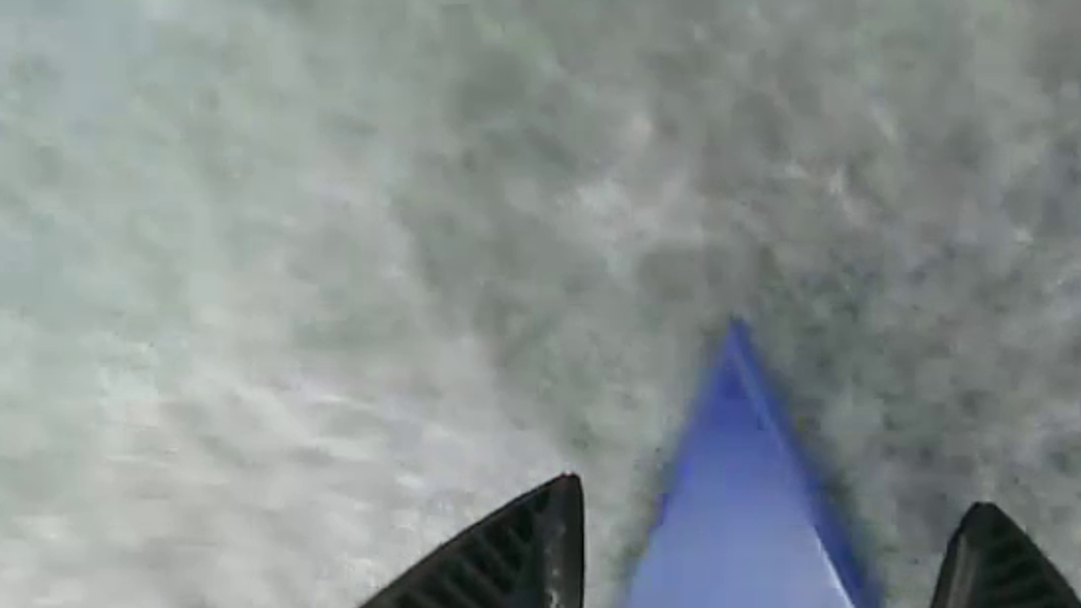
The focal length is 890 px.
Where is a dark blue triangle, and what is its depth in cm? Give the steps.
Pixel: (740, 555)
Edge pixels: (657, 514), (881, 592)
Span in pixels = sqrt((881 - 657)**2 + (592 - 514)**2) = 237 px
True span ~ 3.6 cm
Distance = focal length * true span / span in pixels = 890 * 3.6 / 237 = 13.5 cm
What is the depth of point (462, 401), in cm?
13.5
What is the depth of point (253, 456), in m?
0.147
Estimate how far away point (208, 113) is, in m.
0.129
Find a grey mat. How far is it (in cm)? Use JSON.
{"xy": [298, 190], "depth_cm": 12.9}
